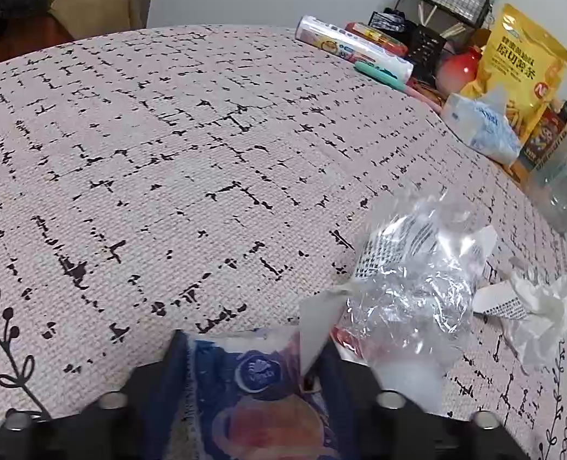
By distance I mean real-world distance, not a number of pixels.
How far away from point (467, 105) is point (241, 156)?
40.7 cm

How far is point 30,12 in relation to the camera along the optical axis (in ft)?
1.173

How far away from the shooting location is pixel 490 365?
0.575 ft

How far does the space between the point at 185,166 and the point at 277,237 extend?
0.073m

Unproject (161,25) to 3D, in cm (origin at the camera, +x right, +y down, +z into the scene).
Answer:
(-59.1, -107.1, 141.2)

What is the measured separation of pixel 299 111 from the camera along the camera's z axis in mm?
301

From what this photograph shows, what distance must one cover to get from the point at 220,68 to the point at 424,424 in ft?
1.142

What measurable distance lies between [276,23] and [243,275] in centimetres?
121.9

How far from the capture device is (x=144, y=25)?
1.468 meters

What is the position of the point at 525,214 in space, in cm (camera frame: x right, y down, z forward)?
(34.4, -2.9, 38.4)

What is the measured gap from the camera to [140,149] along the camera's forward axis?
0.193 metres

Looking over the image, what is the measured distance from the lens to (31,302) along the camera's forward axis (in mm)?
109

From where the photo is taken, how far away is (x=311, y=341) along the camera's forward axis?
0.347 ft

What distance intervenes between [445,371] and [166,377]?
0.151 meters

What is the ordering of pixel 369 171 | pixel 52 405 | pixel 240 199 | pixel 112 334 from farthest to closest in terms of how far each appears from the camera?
1. pixel 369 171
2. pixel 240 199
3. pixel 112 334
4. pixel 52 405

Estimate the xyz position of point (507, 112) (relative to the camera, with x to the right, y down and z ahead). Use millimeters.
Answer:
(454, -241, 533)

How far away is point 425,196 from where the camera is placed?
0.911ft

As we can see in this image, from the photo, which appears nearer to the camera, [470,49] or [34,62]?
[34,62]

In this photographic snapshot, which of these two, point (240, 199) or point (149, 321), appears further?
point (240, 199)

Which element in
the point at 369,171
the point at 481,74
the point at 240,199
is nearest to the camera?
the point at 240,199

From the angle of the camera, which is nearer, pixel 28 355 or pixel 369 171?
pixel 28 355

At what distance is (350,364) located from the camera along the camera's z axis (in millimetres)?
94

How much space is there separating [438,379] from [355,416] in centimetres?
10.9
